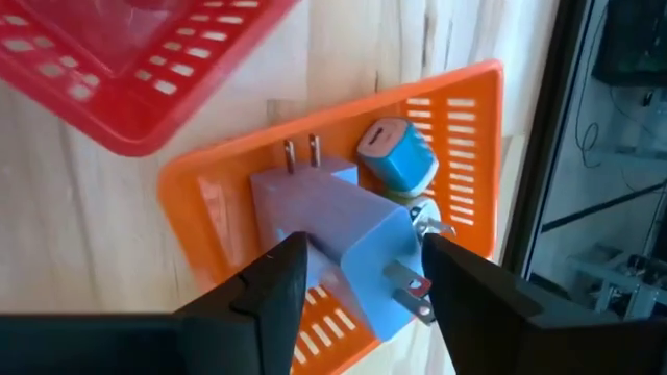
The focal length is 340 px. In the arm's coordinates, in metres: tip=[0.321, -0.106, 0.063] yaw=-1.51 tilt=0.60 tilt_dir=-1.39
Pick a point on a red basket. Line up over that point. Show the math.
Red basket: pixel (121, 61)
Spot straight below the gripper: (366, 245)
Error right in the picture ≈ -0.056 m
Error up in the picture ≈ 0.057 m
Picture right, in the arm's axes = (cos(yaw), sin(yaw)) = (cos(-1.51), sin(-1.51)) = (0.061, -0.998)
Picture up, in the arm's axes = (-sin(yaw), cos(yaw)) = (0.998, 0.061)
Move = error right * picture right + error up * picture up = -0.056 * (0.061, -0.998) + 0.057 * (0.998, 0.061) = (0.053, 0.059) m
Goal = tip + move = (0.321, -0.106) + (0.053, 0.059) = (0.374, -0.047) m
Length of the move = sqrt(0.053^2 + 0.059^2) = 0.079 m
Already lined up (within 0.02 m)? 0.079 >= 0.02, so no
